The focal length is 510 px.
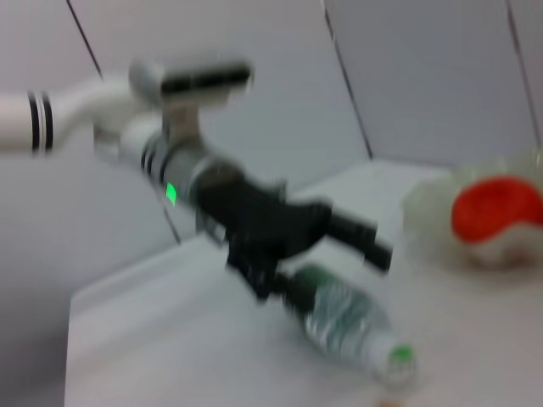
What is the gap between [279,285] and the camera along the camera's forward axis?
1.229ft

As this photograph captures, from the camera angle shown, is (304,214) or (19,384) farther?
(19,384)

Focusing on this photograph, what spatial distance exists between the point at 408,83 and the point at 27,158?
2.006 feet

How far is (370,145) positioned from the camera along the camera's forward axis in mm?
1020

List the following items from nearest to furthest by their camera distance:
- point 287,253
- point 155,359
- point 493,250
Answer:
point 287,253 < point 493,250 < point 155,359

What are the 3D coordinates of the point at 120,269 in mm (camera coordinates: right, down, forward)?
(-274, 113, 905)

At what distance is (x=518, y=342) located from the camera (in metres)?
0.379

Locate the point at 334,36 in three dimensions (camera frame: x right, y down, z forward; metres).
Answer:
(0.106, -0.310, 0.949)

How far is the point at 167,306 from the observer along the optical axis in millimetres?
670

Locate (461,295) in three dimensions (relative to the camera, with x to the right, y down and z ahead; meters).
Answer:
(0.165, 0.081, 0.461)

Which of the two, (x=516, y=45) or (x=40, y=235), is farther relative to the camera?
(x=40, y=235)

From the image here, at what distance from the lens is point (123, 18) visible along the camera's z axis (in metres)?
0.822

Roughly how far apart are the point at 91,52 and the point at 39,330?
47.1cm

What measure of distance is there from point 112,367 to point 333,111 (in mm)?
624

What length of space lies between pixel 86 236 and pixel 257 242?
1.914 feet

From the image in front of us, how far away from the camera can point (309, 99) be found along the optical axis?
0.965m

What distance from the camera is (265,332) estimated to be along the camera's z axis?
0.520m

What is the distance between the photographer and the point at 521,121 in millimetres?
641

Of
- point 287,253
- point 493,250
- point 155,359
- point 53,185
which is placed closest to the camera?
point 287,253

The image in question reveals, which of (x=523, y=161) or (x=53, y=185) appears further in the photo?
(x=53, y=185)

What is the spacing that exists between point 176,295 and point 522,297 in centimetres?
43.4

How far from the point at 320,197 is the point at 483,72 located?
13.27 inches

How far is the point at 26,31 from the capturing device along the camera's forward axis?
2.553 feet
